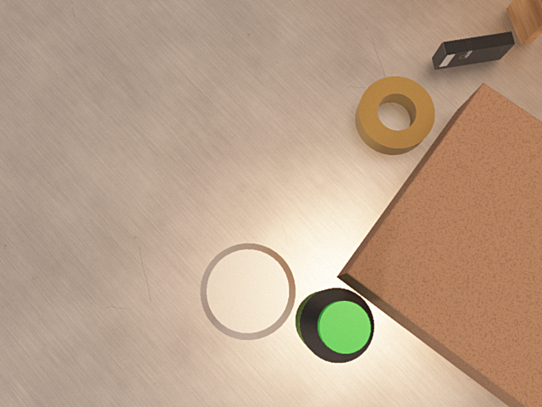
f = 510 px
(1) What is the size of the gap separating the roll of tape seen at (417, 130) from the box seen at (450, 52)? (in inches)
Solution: around 1 inch
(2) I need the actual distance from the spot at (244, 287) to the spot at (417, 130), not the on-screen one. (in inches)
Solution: around 9 inches
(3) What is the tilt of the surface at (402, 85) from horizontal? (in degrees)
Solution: around 0 degrees
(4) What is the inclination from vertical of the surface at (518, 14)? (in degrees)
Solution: around 0 degrees
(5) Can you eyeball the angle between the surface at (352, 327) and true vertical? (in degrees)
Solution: around 90 degrees
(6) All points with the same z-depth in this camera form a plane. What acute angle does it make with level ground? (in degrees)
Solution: around 11 degrees
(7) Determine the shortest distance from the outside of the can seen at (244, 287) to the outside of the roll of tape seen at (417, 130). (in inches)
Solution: around 5 inches
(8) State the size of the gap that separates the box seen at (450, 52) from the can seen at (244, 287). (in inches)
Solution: around 9 inches
